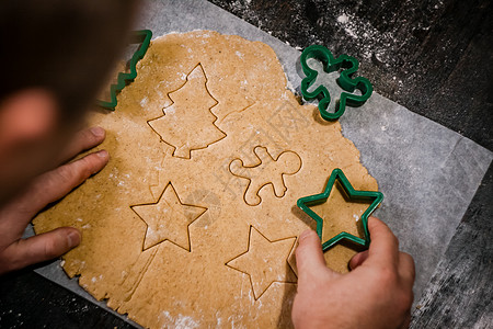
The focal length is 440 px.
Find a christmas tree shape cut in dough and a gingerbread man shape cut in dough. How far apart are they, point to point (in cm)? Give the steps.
Christmas tree shape cut in dough: at (188, 116), depth ≈ 44.5 cm
Gingerbread man shape cut in dough: at (265, 172), depth ≈ 43.3 cm
Offset across the image ≈ 9.5 cm
Depth offset = 44.5 − 43.3 = 1.2 cm
Straight-line distance = √(offset across the image² + depth offset²) = √(9.5² + 1.2²) = 9.6 cm
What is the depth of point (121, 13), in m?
0.185
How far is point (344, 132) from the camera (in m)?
0.454
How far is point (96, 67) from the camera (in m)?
0.188
